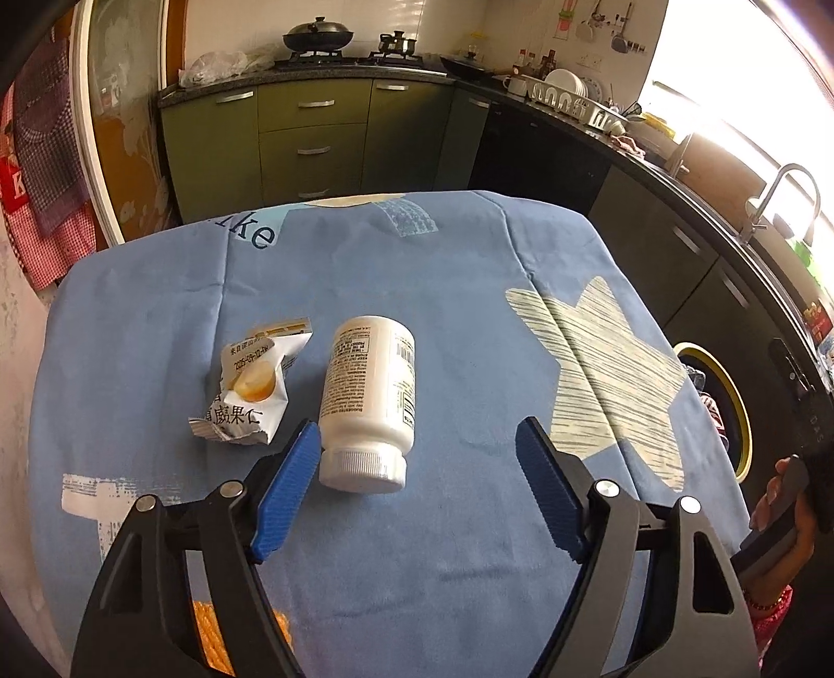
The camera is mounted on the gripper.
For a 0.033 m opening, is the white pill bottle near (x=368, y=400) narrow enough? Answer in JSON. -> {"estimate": false}
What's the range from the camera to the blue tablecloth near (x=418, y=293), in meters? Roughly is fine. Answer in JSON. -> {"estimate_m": 0.24}
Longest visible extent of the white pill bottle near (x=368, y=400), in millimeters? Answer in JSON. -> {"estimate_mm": 87}
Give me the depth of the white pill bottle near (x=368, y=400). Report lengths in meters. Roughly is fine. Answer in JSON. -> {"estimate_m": 0.13}
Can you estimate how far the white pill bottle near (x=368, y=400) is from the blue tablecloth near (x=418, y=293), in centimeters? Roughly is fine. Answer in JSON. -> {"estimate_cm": 13}
